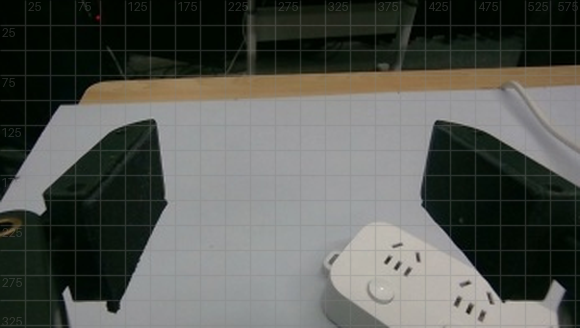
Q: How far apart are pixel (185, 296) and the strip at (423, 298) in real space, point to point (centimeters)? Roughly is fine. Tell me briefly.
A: Between pixel (185, 296) and the strip at (423, 298), the distance is 14 centimeters.
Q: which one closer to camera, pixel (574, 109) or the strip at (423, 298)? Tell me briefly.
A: For pixel (574, 109) versus the strip at (423, 298), closer to the camera is the strip at (423, 298).
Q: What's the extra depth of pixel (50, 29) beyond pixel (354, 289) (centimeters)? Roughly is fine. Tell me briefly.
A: The difference in camera distance, pixel (50, 29) minus pixel (354, 289), is 93 centimeters.
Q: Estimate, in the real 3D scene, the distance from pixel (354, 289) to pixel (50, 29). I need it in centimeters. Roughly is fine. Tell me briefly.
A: As the crow flies, pixel (354, 289) to pixel (50, 29) is 135 centimeters.
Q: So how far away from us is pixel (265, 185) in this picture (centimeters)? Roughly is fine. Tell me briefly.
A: Along the camera's viewing axis, pixel (265, 185) is 32 centimeters out.
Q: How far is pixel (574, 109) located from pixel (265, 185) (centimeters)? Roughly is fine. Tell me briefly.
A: In the real scene, pixel (574, 109) and pixel (265, 185) are separated by 39 centimeters, point to point.
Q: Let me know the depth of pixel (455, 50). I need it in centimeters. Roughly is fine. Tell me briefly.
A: In camera coordinates, pixel (455, 50) has a depth of 251 centimeters.
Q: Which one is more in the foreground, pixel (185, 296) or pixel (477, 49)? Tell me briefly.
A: In the depth comparison of pixel (185, 296) and pixel (477, 49), the closer one is pixel (185, 296).
